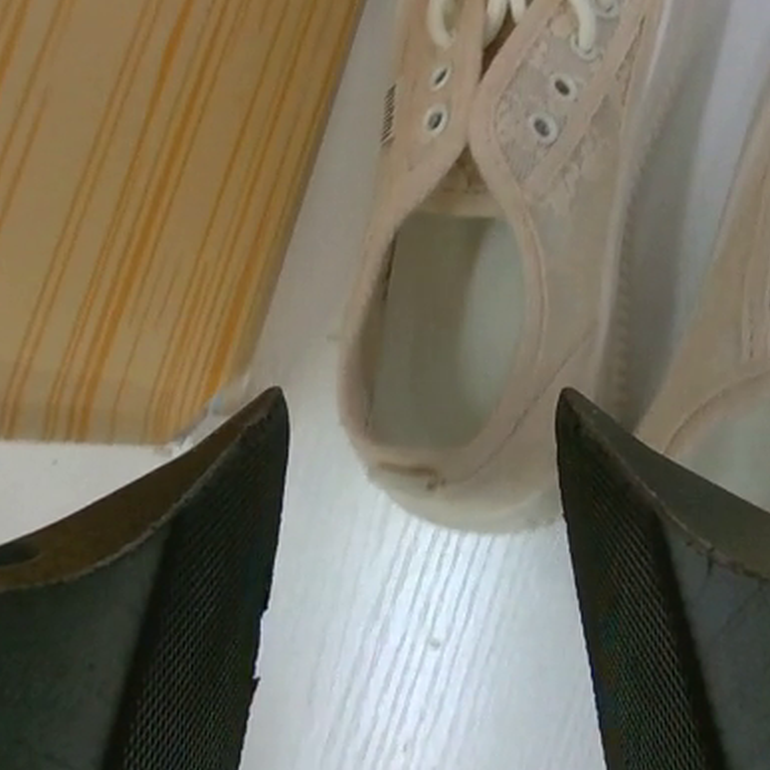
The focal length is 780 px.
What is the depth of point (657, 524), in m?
0.084
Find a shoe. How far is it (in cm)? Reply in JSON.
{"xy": [548, 18], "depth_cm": 20.1}
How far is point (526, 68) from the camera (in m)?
0.194
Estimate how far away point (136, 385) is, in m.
0.232
